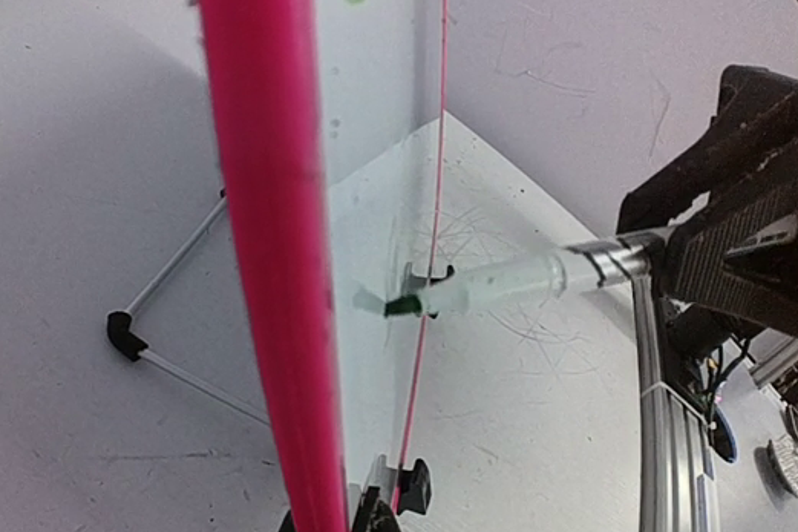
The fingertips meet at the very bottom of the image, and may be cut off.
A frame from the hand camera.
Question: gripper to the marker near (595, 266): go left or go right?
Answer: My answer: right.

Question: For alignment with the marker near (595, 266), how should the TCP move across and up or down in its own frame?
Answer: Move the gripper 52mm to the right and 42mm up.

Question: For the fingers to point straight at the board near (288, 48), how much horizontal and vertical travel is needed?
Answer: Adjust 4mm to the left and 86mm up.

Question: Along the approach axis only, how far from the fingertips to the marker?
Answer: About 27mm, forward only.

